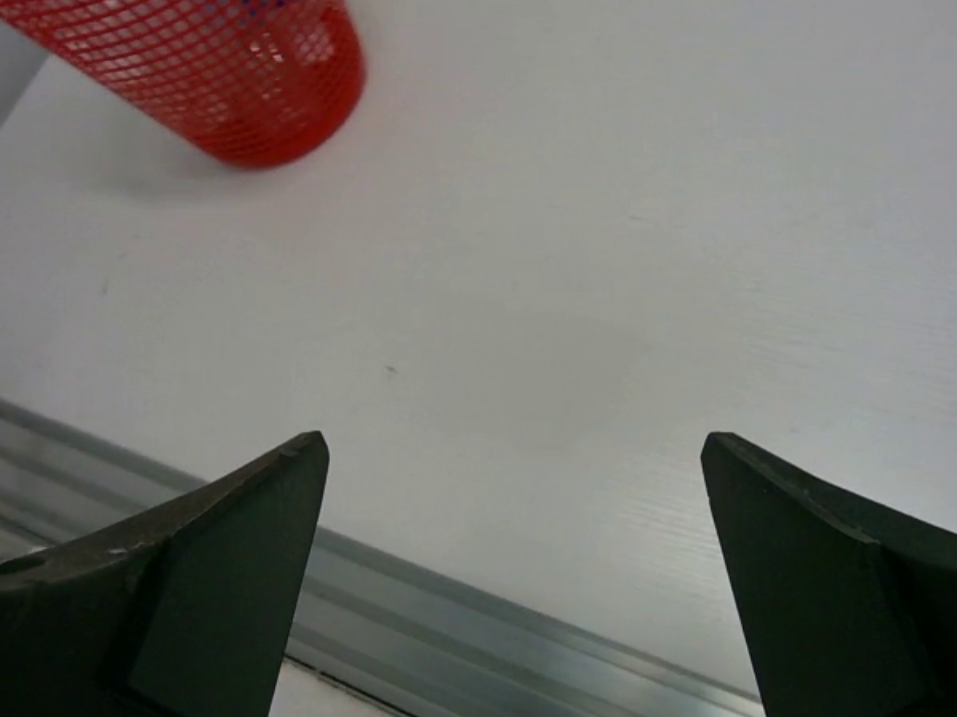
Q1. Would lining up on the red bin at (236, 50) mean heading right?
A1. nope

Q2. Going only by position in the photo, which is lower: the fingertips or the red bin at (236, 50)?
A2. the fingertips

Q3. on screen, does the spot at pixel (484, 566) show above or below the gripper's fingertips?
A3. below

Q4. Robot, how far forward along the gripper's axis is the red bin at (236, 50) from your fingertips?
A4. 0.377 m

